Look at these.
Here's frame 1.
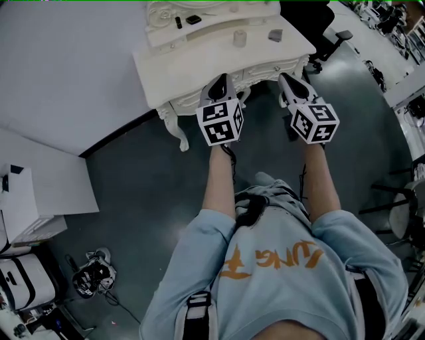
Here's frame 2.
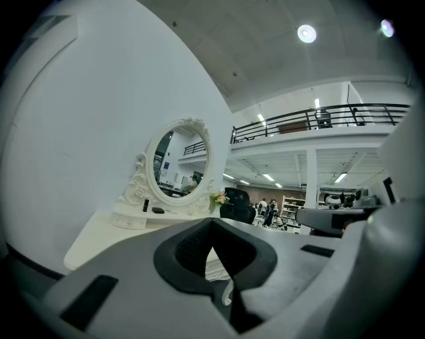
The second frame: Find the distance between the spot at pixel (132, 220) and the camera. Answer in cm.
About 40.1 cm
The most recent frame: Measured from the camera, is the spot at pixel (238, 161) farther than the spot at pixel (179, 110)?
Yes
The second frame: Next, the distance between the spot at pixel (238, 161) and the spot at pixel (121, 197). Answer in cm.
About 367.8 cm
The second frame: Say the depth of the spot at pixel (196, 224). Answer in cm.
About 9.4 cm
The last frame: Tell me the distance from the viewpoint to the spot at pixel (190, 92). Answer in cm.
About 75.2 cm
